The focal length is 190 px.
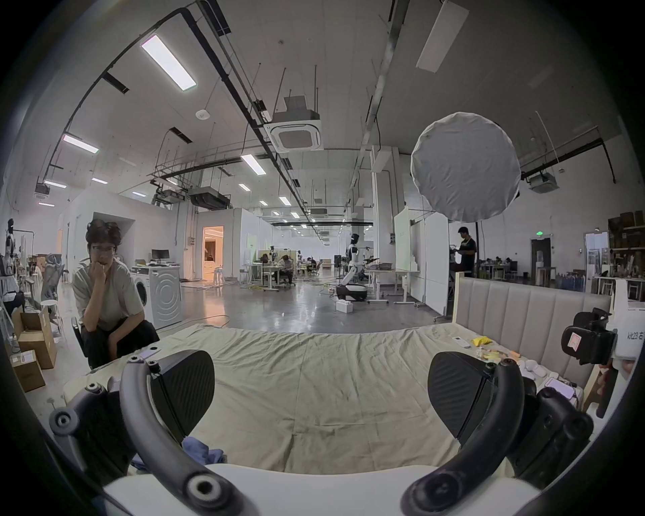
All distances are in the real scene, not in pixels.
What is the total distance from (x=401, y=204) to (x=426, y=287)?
12.343 ft

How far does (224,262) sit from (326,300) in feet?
15.29

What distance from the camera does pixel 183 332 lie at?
99.2 cm

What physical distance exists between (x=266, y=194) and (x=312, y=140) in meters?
5.26

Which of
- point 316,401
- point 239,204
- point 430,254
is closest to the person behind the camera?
point 316,401

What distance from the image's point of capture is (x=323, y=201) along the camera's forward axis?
839.8 cm

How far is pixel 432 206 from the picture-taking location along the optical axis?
4.331 feet

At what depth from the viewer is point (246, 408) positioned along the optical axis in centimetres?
46.0

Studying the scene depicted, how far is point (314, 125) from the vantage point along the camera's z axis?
278.9 centimetres

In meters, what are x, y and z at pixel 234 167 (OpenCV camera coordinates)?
(-3.612, -3.767, 6.737)

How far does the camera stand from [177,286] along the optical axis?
2232mm

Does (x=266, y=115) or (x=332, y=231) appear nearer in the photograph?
(x=266, y=115)

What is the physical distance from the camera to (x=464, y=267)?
3.31 m

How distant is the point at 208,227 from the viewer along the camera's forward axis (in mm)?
6927

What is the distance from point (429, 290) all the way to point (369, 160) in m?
5.54

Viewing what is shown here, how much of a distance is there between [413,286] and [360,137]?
5080mm

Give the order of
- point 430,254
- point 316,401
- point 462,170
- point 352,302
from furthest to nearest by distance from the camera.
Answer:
1. point 352,302
2. point 430,254
3. point 462,170
4. point 316,401

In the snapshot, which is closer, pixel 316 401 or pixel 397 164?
pixel 316 401

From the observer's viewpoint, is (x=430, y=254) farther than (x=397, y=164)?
No

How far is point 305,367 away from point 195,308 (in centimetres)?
342.0

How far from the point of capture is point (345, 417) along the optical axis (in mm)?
450

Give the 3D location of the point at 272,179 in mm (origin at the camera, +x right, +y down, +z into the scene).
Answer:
(-2106, -3329, 7369)

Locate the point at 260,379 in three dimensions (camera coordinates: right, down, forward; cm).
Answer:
(-24.9, 48.3, 64.3)
